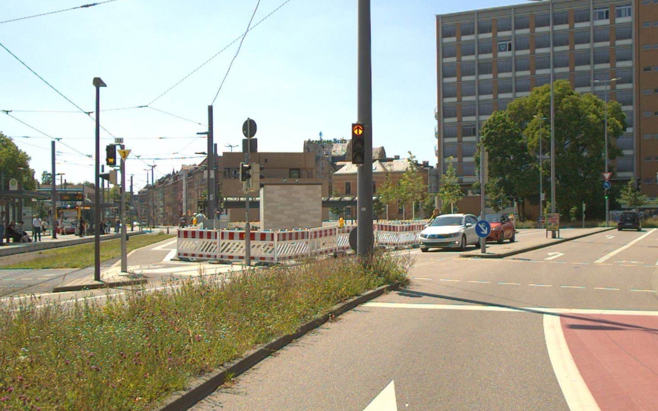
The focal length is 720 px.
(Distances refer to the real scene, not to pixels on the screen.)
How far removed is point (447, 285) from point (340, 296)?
430 centimetres

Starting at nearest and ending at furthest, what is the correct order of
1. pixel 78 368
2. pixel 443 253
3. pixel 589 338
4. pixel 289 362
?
pixel 78 368 < pixel 289 362 < pixel 589 338 < pixel 443 253

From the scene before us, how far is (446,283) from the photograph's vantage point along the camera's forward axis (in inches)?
620

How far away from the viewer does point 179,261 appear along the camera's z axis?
25139 mm

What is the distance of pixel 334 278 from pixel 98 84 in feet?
29.2

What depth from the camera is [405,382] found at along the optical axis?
6.58 meters

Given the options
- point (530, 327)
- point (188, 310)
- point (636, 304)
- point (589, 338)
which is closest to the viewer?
point (188, 310)

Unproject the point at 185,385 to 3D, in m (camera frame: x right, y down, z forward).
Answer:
(-1.15, 1.38, 5.78)

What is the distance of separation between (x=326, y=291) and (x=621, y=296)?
6.03m

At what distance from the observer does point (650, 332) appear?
30.7ft

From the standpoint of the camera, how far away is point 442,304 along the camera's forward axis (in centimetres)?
1220

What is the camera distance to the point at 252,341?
7.65 m

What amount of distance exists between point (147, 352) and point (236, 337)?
173 centimetres

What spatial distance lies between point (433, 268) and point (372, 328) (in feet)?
33.5

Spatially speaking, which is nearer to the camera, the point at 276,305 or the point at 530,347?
the point at 530,347

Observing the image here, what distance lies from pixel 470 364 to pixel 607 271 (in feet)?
41.8

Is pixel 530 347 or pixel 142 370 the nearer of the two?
pixel 142 370

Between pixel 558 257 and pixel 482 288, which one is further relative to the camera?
pixel 558 257

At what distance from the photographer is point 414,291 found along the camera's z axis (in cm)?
1396

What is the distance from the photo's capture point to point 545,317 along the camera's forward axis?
35.0 ft

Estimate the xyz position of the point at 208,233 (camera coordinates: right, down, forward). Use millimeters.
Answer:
(-4104, 915, 24619)

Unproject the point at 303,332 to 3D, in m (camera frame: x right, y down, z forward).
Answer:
(-0.32, 1.53, 9.07)

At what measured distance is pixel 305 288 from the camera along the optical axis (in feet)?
32.8
